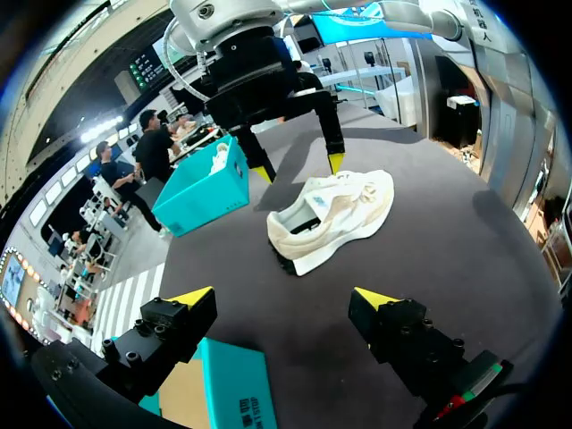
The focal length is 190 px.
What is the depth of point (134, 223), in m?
3.324
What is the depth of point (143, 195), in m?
1.640
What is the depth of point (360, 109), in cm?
79.3
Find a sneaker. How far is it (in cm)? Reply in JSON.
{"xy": [335, 214], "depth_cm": 29.7}
